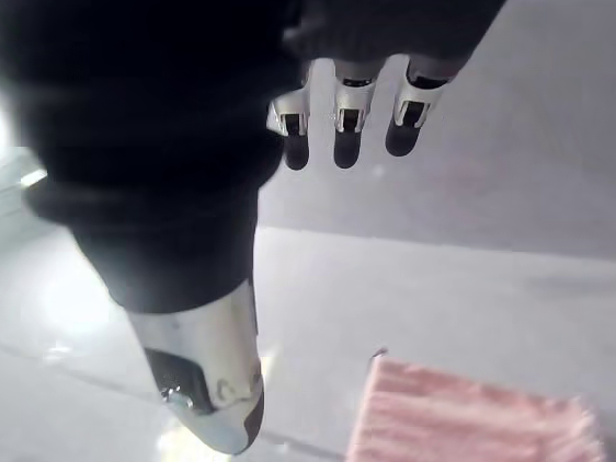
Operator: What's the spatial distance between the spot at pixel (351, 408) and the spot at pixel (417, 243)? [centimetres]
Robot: 53.6 cm
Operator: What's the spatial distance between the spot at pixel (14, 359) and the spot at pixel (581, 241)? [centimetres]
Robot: 169.0 cm
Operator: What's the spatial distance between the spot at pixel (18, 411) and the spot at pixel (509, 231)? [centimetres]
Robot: 142.8 cm
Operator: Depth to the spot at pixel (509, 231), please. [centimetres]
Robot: 92.0 cm
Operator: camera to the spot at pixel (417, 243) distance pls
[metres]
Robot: 1.000 m
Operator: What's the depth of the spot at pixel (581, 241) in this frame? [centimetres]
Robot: 82.8 cm
